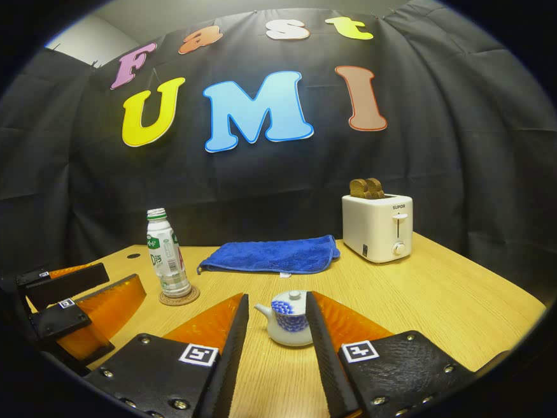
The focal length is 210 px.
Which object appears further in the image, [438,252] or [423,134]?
[423,134]

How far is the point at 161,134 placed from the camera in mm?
614

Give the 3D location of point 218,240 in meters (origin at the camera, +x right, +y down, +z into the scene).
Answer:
(-0.219, 0.132, 0.718)

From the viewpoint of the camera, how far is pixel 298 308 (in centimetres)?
21.0

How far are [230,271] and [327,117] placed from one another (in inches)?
24.96

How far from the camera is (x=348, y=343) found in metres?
0.07

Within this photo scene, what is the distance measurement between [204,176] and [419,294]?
71.9cm

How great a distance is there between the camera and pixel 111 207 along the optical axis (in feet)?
2.25

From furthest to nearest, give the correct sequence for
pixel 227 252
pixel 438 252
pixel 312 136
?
pixel 312 136 → pixel 227 252 → pixel 438 252

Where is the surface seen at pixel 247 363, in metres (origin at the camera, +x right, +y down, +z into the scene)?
(-0.035, 0.217, 0.182)

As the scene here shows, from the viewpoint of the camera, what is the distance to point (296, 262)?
0.47 metres

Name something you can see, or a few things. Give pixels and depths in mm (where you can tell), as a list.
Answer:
- worktop [433, 292]
- toaster [377, 225]: 422 mm
- teapot [288, 322]: 203 mm
- bottle [167, 262]: 331 mm
- blue towel [271, 256]: 505 mm

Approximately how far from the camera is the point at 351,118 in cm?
63.7

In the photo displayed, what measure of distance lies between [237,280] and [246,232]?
0.943ft

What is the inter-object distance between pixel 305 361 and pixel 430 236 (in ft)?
2.23

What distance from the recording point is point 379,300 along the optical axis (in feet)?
0.94

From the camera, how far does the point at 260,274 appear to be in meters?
0.47
